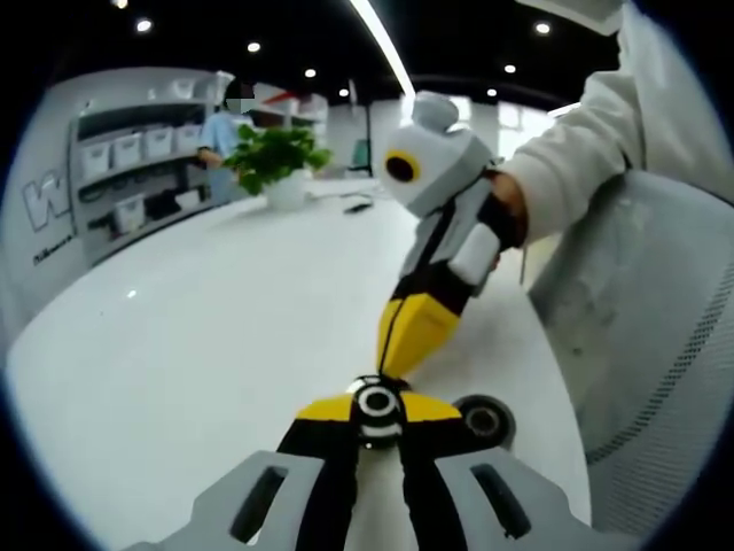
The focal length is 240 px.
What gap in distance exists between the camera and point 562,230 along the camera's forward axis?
0.601 ft

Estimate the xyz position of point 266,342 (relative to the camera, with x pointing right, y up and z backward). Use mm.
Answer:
(-90, -52, -189)

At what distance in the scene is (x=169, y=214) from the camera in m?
1.59

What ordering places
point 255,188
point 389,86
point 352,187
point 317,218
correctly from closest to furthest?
point 317,218 < point 255,188 < point 352,187 < point 389,86

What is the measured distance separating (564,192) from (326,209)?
0.63 meters

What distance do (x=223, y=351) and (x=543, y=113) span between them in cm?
587.0

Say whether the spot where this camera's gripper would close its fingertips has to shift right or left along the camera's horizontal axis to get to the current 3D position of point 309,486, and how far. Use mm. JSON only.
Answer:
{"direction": "left", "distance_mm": 20}

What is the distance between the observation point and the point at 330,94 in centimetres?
394.3

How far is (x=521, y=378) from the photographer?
14.5cm

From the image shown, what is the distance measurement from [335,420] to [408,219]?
0.51 meters

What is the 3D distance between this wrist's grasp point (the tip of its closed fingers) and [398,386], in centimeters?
2.0

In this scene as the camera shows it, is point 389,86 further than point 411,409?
Yes

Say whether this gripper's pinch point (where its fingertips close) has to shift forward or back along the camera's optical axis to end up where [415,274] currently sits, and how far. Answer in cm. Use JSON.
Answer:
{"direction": "forward", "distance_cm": 4.8}

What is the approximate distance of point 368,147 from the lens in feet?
6.09

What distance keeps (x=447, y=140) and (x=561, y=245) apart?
197mm

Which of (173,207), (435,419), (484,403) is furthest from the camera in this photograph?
(173,207)

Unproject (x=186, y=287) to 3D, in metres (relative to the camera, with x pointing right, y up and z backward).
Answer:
(-0.271, -0.009, -0.280)

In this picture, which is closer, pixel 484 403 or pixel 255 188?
pixel 484 403

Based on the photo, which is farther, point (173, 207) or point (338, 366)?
point (173, 207)

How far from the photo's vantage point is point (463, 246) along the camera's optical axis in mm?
122

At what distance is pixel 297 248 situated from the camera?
1.296ft

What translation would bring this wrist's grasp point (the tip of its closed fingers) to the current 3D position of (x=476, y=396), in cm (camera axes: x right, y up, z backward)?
(5.6, -0.7, -0.5)

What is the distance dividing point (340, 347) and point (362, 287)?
0.319ft

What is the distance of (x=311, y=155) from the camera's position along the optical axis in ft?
2.20

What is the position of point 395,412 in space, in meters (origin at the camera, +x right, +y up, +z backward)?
(0.012, -0.069, -0.115)

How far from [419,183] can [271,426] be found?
0.19 meters

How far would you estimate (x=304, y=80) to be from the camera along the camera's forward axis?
10.600ft
